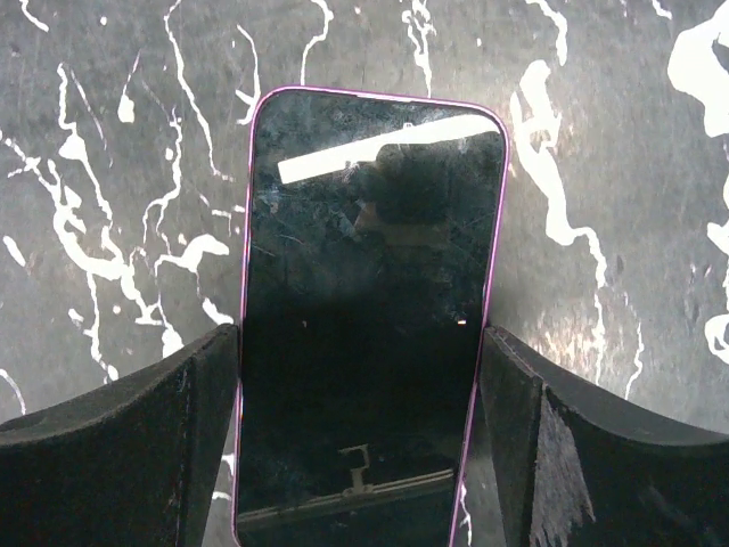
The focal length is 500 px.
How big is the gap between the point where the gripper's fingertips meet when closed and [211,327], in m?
0.049

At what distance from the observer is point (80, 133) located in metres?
0.155

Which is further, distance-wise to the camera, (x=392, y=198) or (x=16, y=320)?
(x=16, y=320)

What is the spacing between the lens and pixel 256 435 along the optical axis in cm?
15.3

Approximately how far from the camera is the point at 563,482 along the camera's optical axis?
0.265ft

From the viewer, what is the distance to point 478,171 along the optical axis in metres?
0.138

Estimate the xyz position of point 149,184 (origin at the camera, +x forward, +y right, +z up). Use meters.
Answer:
(0.155, -0.066, 0.028)

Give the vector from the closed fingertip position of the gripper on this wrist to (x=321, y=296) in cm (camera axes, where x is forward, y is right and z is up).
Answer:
(-0.5, -1.1, 1.2)

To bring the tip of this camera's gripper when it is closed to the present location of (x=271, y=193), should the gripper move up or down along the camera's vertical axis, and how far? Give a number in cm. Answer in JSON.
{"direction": "up", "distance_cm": 4.1}

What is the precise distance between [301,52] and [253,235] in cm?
5.5

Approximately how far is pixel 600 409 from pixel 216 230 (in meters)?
0.119

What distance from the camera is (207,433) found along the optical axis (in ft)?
0.392

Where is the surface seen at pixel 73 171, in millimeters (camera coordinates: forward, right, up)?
(157, -91, 32)

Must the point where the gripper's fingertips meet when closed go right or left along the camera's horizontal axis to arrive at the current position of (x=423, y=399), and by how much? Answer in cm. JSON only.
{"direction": "right", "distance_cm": 1.9}

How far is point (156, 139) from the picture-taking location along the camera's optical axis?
0.153 meters

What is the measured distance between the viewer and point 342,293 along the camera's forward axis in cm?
14.4

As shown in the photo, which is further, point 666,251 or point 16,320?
point 16,320

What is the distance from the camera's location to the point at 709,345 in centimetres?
14.5

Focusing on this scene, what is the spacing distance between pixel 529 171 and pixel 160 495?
4.84 inches

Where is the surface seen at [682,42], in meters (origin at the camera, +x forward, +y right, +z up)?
(0.134, 0.089, 0.065)

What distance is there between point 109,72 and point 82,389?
10.2cm

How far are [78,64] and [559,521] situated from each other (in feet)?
0.572

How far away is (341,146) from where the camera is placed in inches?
5.36

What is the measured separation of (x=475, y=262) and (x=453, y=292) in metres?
0.011
